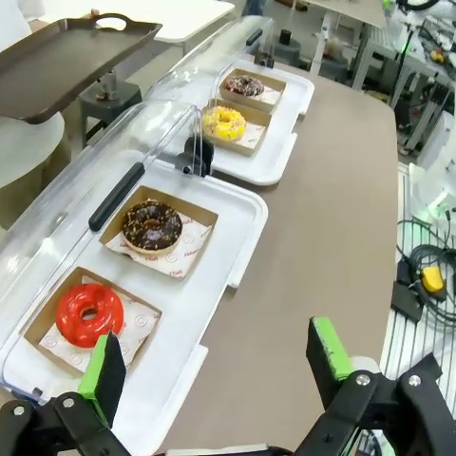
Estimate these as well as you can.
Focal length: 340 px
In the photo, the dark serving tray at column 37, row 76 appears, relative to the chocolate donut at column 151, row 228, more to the left.
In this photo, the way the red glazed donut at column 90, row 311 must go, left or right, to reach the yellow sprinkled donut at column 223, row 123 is right.
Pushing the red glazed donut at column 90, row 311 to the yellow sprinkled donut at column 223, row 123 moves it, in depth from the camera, farther
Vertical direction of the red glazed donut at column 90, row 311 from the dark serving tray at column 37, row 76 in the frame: down
